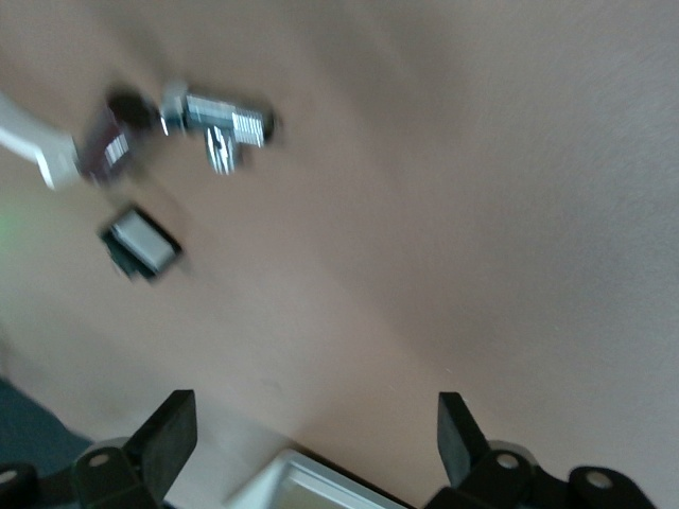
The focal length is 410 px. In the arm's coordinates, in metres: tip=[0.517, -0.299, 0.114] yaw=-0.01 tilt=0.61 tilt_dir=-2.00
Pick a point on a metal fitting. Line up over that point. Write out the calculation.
Metal fitting: pixel (216, 121)
Spot straight below the gripper: (378, 244)
Error right in the image ≈ -0.088 m
Error up in the image ≈ 0.076 m
Image right, in the arm's axes = (cos(yaw), sin(yaw)) = (cos(-0.01), sin(-0.01)) = (1.000, -0.010)
Image up, in the arm's axes = (-sin(yaw), cos(yaw)) = (0.010, 1.000)
Move = error right × image right + error up × image up = -0.088 × (1.000, -0.010) + 0.076 × (0.010, 1.000) = (-0.087, 0.077) m
Goal = tip + move = (0.517, -0.299) + (-0.087, 0.077) = (0.430, -0.222) m
Distance to move = √((-0.087)² + 0.077²) = 0.116 m
Already lined up (within 0.02 m)? 0.116 ≥ 0.02, so no
